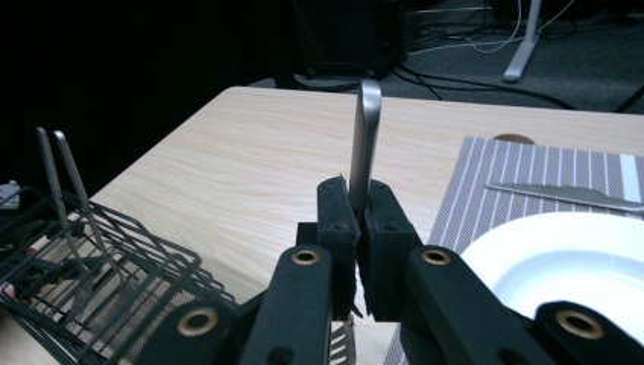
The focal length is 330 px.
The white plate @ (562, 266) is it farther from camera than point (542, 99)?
No
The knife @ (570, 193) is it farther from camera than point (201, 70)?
No
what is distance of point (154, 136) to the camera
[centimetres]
Looks like 120.6 centimetres.
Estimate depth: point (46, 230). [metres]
0.414 metres from the camera.
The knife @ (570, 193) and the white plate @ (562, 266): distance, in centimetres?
Around 9.6 centimetres, point to point.
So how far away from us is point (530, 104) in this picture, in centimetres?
Close to 137.7 centimetres.
